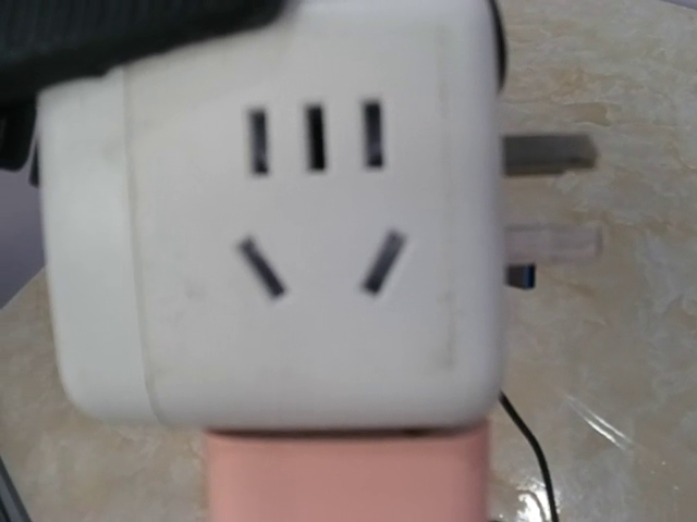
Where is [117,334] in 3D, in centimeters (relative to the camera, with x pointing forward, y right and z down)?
(6.2, -2.6, 0.8)

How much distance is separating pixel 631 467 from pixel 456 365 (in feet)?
0.877

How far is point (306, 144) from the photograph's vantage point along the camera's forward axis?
5.8cm

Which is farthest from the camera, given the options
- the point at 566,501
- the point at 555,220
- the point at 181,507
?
the point at 555,220

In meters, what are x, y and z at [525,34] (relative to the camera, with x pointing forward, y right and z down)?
(0.495, 0.175, -0.218)

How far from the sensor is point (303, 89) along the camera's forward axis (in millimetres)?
57

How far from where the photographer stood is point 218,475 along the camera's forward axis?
6.8 centimetres

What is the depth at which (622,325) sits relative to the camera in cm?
31.0

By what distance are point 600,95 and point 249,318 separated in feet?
1.472

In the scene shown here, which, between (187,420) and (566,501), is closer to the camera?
(187,420)

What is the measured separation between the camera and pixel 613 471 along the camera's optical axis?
265mm

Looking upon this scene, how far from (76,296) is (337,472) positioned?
38mm

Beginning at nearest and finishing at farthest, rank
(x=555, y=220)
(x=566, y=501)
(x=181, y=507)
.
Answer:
(x=566, y=501)
(x=181, y=507)
(x=555, y=220)

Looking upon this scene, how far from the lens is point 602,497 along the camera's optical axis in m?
0.260

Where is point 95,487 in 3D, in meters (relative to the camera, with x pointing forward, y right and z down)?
(0.346, -0.170, 0.155)

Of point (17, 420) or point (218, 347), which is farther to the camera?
point (17, 420)

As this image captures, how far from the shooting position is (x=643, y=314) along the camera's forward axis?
0.310 meters

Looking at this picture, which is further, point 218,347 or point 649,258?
point 649,258

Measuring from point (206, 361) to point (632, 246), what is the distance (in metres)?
0.344

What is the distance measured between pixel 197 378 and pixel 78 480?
364 mm

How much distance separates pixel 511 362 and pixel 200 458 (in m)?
0.203

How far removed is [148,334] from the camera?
0.201ft

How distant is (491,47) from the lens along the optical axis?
0.057 m
